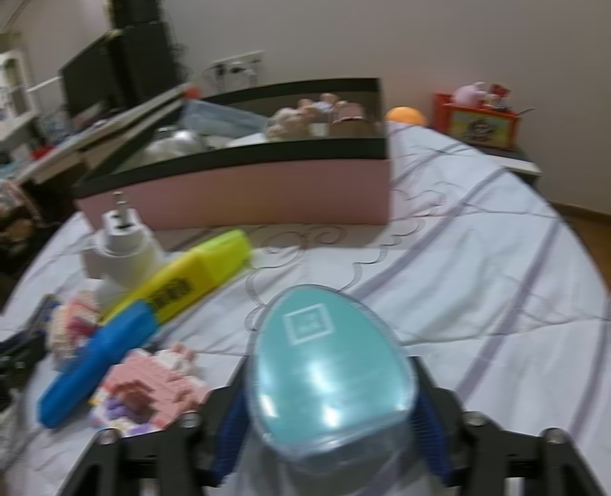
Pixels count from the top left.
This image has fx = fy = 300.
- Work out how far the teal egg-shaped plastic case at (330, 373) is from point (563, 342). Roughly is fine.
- approx. 12 cm
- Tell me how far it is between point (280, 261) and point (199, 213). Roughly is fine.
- approx. 8 cm
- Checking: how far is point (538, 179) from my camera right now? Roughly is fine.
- approx. 116 cm
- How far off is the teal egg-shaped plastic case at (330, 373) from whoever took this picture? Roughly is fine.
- approx. 9 cm
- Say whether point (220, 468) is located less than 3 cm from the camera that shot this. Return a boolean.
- false
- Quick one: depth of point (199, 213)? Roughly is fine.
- approx. 21 cm
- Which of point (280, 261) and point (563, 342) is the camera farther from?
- point (280, 261)
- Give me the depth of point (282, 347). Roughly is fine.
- approx. 10 cm
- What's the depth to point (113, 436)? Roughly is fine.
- approx. 6 cm
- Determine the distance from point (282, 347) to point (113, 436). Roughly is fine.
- approx. 6 cm
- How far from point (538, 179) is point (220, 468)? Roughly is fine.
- approx. 170 cm
